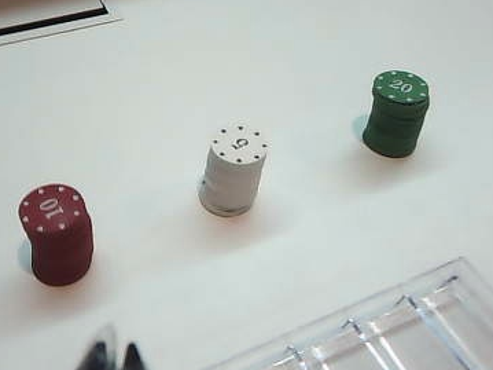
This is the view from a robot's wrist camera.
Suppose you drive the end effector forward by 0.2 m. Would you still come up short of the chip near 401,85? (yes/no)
Yes.
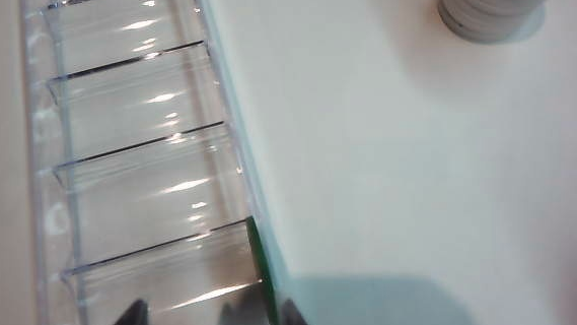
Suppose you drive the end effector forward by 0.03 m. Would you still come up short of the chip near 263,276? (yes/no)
Yes.
